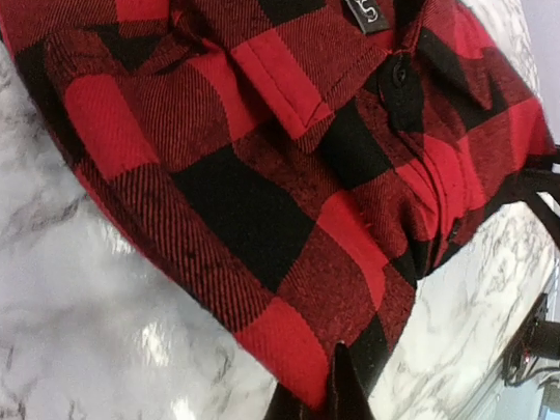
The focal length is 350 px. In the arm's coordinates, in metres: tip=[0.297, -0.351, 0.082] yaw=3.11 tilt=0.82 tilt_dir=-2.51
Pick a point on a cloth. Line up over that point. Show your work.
Cloth: pixel (297, 163)
Where the gripper would land: (215, 299)
Gap right in the image: about 0.015 m
Gap up in the image: about 0.060 m
Image right, in the arm's axes = (cos(yaw), sin(yaw)) = (cos(3.11), sin(3.11)) = (-1.000, 0.032)
Image up, in the arm's axes = (-sin(yaw), cos(yaw)) = (-0.032, -1.000)
Move = gap right * image right + gap up * image up = 0.015 * (-1.000, 0.032) + 0.060 * (-0.032, -1.000) = (-0.017, -0.060) m
Target = tip + move = (0.297, -0.351) + (-0.017, -0.060) = (0.280, -0.411) m
Distance to move = sqrt((-0.017)^2 + (-0.060)^2) = 0.062 m
Lined up before the move (within 0.02 m)? 0.062 >= 0.02, so no
